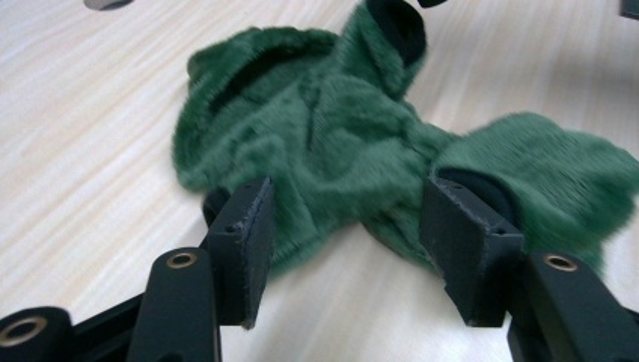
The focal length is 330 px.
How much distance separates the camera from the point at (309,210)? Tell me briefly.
It's about 6.5 inches away.
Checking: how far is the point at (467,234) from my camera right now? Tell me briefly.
Its depth is about 3.1 inches.
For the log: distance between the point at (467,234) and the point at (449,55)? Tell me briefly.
Somewhere around 9.2 inches.
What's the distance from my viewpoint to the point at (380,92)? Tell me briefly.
I'd estimate 7.1 inches.
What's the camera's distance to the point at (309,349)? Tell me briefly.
It's about 6.1 inches away.
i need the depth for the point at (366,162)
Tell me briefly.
The depth is 6.5 inches.
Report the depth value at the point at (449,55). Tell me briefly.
The point at (449,55) sits about 10.5 inches away.
